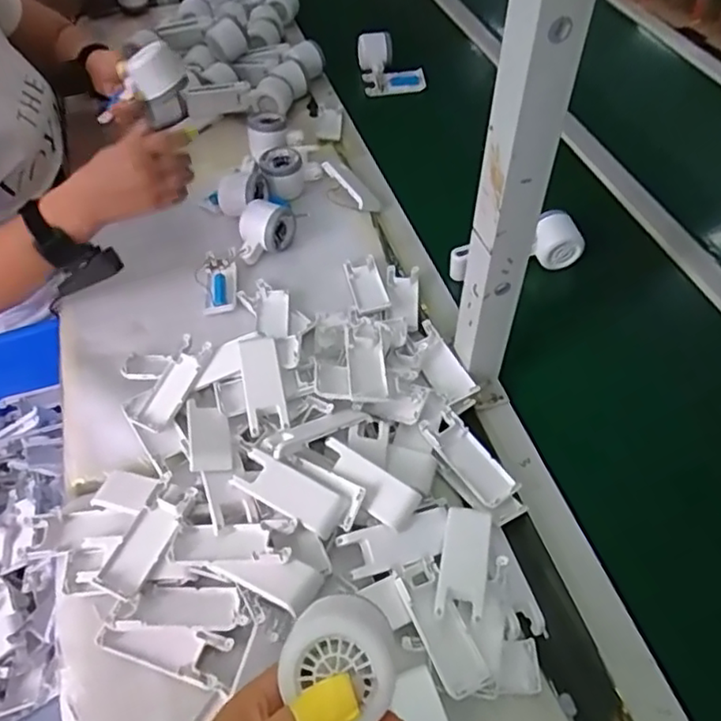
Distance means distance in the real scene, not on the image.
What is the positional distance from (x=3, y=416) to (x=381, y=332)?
54.4cm

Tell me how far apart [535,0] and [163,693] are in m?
0.56

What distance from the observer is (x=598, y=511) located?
0.80 meters

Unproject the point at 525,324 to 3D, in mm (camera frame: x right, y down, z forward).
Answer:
(212, -47, 804)

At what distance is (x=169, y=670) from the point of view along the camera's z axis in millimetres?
491

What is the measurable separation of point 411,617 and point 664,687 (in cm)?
20.7

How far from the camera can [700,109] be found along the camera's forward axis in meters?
1.59

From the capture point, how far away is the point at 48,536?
55.8cm

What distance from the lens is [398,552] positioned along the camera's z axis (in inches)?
20.93

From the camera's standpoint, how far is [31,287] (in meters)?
0.67

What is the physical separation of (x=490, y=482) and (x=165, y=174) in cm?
46.0

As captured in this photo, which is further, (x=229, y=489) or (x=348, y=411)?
(x=348, y=411)

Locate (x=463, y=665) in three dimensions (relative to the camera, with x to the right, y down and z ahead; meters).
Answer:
(0.077, 0.230, 0.471)

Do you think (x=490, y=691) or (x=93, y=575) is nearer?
(x=490, y=691)

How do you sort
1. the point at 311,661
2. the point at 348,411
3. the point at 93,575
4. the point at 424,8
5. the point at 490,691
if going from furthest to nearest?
the point at 424,8
the point at 348,411
the point at 93,575
the point at 490,691
the point at 311,661

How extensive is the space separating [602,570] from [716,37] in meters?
1.11

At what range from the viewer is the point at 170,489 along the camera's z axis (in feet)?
1.85

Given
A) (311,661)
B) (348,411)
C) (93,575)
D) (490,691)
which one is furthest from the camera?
(348,411)

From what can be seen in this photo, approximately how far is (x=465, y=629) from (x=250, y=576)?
0.18 meters

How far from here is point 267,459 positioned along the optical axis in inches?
21.96

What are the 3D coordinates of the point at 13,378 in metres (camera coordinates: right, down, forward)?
(-0.454, 0.024, 0.816)

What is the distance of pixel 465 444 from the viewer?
599 millimetres

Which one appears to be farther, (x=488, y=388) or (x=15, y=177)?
(x=15, y=177)
